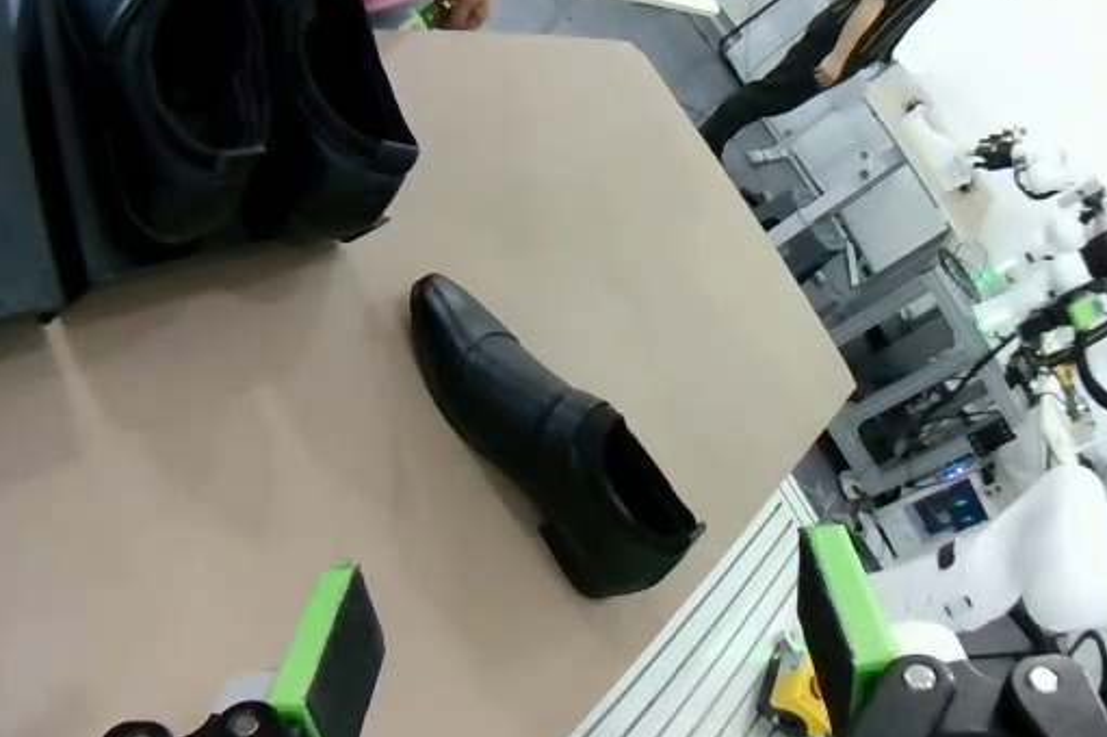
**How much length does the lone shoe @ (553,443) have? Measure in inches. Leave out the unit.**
10.6

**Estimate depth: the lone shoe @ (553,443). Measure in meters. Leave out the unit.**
0.513

